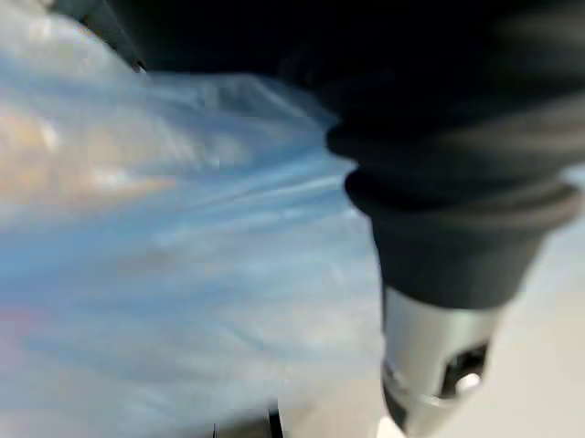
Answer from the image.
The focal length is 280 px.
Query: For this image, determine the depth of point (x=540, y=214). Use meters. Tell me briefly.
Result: The distance from the camera to point (x=540, y=214) is 0.072 m.
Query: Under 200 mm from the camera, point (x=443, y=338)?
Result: Yes.
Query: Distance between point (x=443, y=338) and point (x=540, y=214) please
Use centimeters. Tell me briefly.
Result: The distance separating point (x=443, y=338) and point (x=540, y=214) is roughly 4.5 cm.
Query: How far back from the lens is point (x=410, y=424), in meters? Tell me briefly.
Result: Point (x=410, y=424) is at a depth of 0.115 m.
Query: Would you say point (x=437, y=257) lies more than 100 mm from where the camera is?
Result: No.
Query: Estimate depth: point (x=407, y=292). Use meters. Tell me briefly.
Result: The camera is separated from point (x=407, y=292) by 0.091 m.
